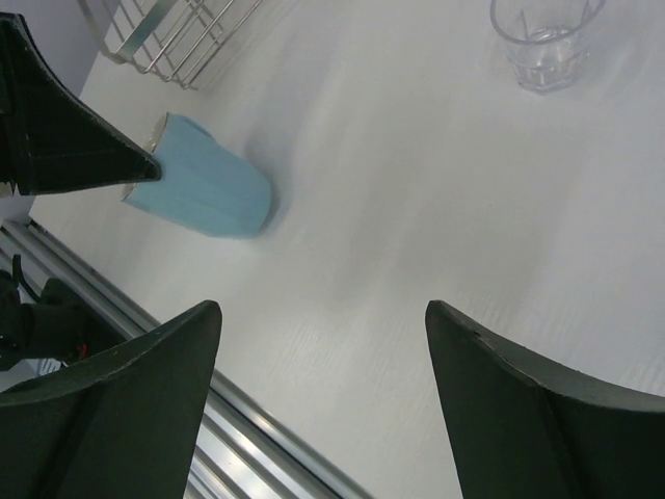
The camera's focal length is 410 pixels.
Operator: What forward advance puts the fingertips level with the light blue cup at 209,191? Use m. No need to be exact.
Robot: 0.17 m
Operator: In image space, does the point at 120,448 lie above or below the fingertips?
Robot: below
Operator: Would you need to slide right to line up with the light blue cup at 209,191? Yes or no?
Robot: no
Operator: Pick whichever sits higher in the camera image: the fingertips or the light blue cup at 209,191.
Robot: the light blue cup at 209,191
